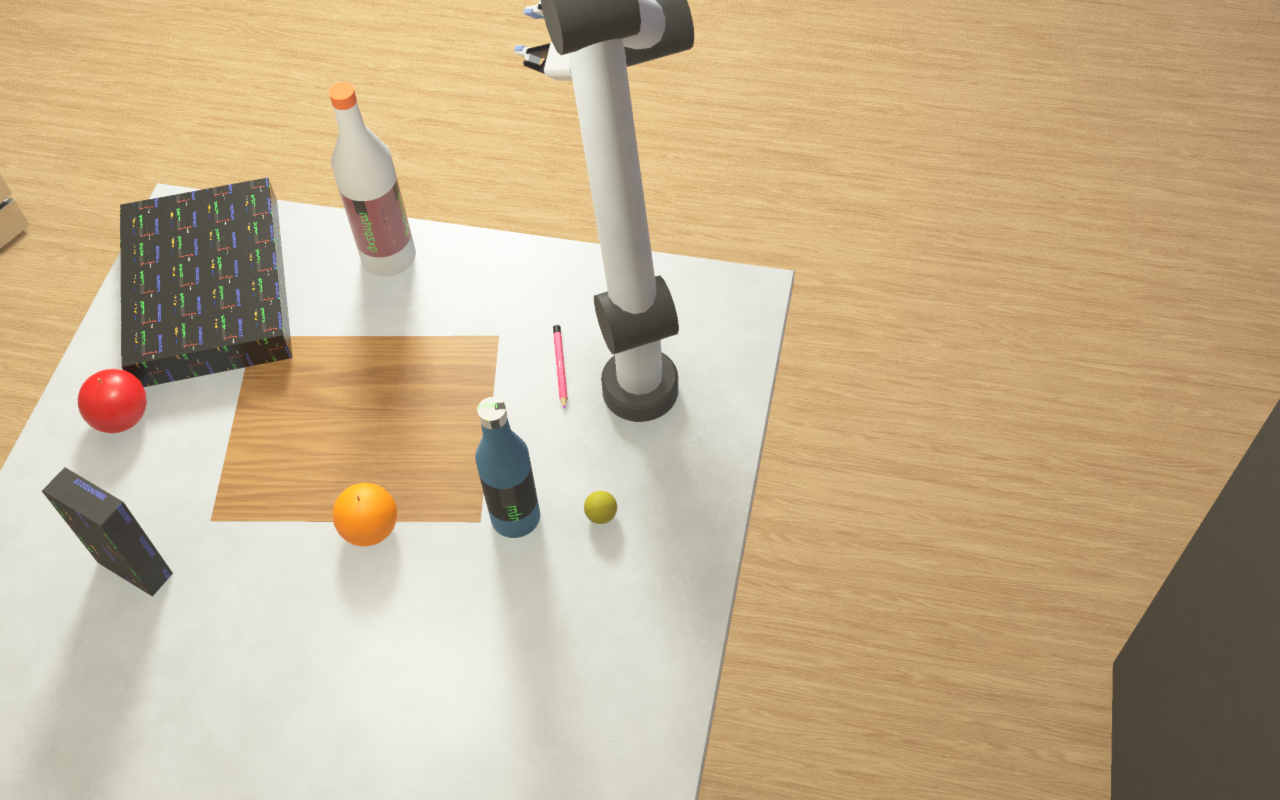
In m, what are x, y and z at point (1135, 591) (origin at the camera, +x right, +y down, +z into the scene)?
(0.820, 0.317, 2.252)

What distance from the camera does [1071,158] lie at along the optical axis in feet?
9.199

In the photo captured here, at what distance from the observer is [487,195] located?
9.188ft

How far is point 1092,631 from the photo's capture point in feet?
7.266

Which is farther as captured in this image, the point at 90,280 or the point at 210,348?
the point at 90,280

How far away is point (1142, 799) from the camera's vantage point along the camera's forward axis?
1.878 metres

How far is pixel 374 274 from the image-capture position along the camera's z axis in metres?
1.849

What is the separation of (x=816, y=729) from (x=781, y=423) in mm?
576

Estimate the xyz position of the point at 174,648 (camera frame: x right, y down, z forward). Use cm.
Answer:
(-53.0, 28.3, 154.8)

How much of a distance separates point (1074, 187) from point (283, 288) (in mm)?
1676

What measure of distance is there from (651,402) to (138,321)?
2.210 ft

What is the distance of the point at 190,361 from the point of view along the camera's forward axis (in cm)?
173.4

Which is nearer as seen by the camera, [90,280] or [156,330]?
[156,330]

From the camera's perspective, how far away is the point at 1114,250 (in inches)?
104.82

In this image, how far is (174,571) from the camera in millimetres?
1604

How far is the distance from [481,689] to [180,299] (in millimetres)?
673

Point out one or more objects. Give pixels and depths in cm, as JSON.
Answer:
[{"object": "box", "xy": [202, 283], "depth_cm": 178.6}, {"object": "pencil", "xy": [560, 365], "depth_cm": 174.1}]
